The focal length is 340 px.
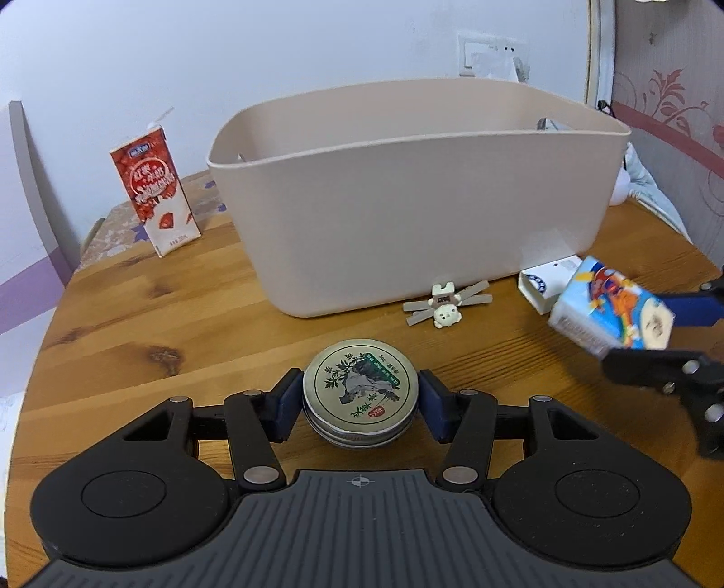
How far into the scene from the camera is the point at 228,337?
0.226 metres

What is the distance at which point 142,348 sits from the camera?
224 millimetres

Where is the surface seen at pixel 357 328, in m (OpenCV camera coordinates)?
(-0.003, 0.021, 0.220)

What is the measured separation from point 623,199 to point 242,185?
41.0 centimetres

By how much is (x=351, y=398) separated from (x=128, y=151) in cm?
29.6

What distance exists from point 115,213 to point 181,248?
10.62 inches

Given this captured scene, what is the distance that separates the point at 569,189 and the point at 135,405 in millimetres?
323

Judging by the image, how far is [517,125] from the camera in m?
0.310

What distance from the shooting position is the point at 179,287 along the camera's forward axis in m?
0.274

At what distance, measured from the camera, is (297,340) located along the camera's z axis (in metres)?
0.217

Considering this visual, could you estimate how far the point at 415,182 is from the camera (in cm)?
15.4

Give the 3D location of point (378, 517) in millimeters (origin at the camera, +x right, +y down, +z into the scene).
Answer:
(3, 39, 50)

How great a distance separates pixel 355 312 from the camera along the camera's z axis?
0.230 metres

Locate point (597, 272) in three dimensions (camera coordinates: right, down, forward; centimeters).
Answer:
(12.4, -1.3, 14.6)

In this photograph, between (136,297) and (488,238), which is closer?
(488,238)

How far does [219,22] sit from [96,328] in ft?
1.503

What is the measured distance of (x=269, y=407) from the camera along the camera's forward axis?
10.7 centimetres

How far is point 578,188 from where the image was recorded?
0.178m

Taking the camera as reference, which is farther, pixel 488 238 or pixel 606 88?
pixel 606 88

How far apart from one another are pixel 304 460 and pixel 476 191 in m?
0.166

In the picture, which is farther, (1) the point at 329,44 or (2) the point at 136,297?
(1) the point at 329,44

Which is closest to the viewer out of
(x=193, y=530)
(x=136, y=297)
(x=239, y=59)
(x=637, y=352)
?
(x=193, y=530)

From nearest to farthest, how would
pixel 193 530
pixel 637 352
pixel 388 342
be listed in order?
pixel 193 530 < pixel 637 352 < pixel 388 342
